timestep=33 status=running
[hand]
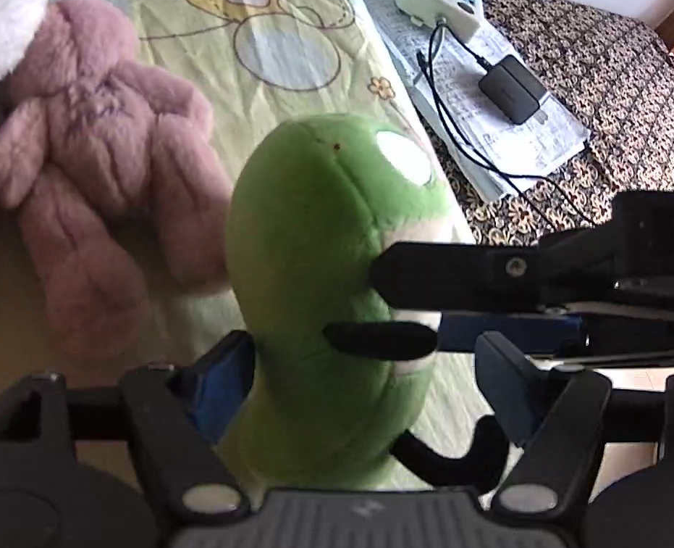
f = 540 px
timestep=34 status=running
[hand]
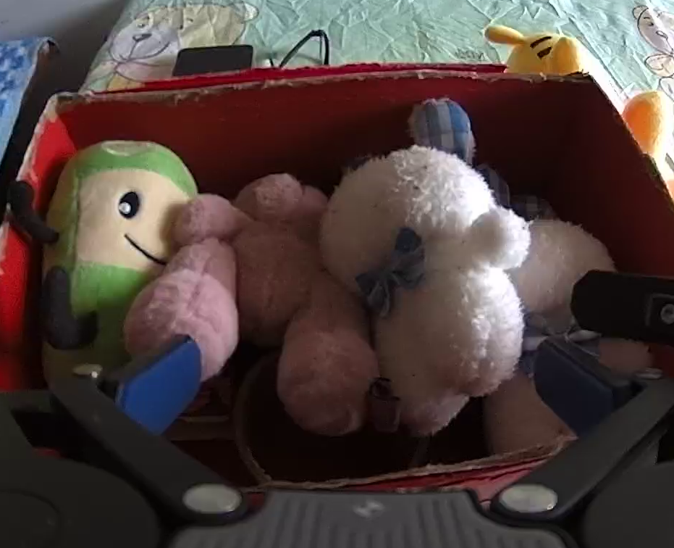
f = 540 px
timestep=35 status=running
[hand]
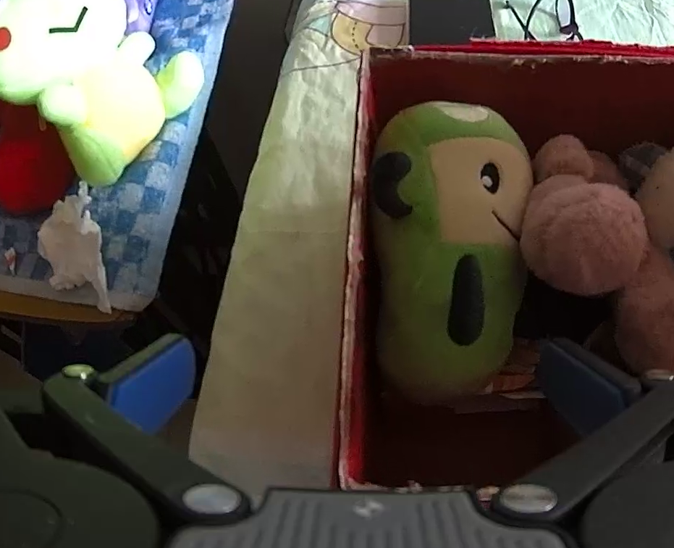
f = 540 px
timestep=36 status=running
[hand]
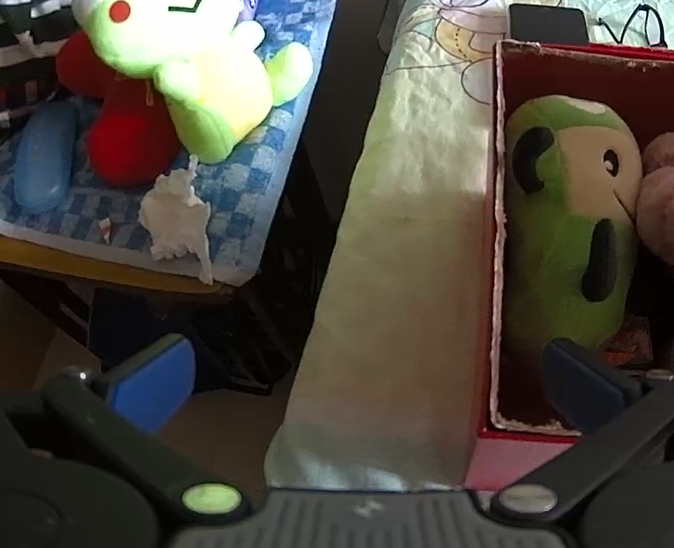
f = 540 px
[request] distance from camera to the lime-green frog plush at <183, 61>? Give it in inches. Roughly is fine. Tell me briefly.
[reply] 14 inches, roughly.
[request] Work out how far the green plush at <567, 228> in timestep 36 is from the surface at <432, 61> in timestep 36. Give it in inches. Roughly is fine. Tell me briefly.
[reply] That's roughly 11 inches.
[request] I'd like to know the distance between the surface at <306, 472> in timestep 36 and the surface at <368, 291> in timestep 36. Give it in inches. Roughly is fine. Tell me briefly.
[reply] Just about 5 inches.
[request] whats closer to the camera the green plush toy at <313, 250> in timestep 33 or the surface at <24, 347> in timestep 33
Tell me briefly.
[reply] The green plush toy at <313, 250> in timestep 33 is nearer the lens.
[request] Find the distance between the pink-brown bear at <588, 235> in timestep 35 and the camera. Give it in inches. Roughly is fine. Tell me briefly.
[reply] The depth is 6 inches.
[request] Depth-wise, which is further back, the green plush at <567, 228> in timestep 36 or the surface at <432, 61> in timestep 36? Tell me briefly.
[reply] The surface at <432, 61> in timestep 36, it's more distant.
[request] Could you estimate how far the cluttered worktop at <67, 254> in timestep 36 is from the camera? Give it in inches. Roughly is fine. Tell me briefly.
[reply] Estimated at 17 inches.
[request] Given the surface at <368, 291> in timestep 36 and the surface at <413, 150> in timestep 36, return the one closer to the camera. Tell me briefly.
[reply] The closer one is the surface at <368, 291> in timestep 36.
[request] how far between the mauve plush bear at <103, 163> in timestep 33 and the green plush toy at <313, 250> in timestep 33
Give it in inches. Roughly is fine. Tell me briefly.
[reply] It's about 4 inches.
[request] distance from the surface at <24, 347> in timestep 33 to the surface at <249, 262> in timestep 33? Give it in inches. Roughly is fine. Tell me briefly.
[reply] The distance is about 4 inches.
